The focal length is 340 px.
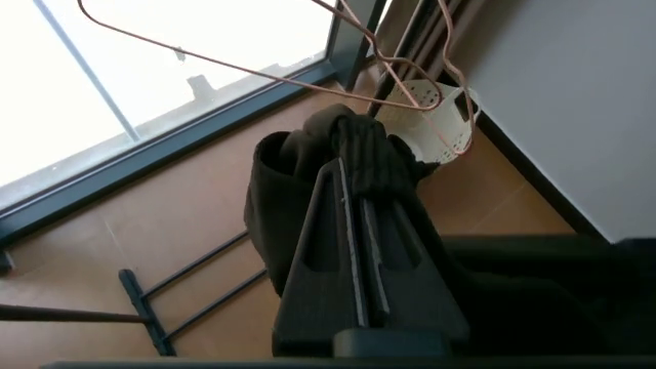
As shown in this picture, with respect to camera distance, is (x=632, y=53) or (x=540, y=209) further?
(x=540, y=209)

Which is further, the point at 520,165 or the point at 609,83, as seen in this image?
the point at 520,165

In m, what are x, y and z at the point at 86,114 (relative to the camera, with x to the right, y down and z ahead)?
(-0.848, -0.250, 1.179)

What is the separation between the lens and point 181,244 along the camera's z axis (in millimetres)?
1272

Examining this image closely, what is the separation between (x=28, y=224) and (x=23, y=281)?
7.80 inches

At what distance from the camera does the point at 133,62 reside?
3.682 ft

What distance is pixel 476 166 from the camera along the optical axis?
1.601m

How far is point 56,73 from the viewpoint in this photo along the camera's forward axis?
3.294 ft

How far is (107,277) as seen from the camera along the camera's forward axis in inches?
47.02

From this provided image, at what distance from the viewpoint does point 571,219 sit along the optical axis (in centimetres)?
150.2

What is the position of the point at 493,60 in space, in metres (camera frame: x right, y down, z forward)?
(0.699, -0.514, 1.385)

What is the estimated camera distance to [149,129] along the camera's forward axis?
1390mm

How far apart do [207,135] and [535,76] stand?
134.1 centimetres

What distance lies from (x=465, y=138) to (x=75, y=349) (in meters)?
1.567

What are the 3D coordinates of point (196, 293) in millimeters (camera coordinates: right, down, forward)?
(-467, 395, 1207)

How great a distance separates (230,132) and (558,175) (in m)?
1.457

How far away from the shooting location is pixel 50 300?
3.759 ft

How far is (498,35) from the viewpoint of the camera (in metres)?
1.293

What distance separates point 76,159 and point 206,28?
71.7 centimetres

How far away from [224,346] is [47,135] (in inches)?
37.72
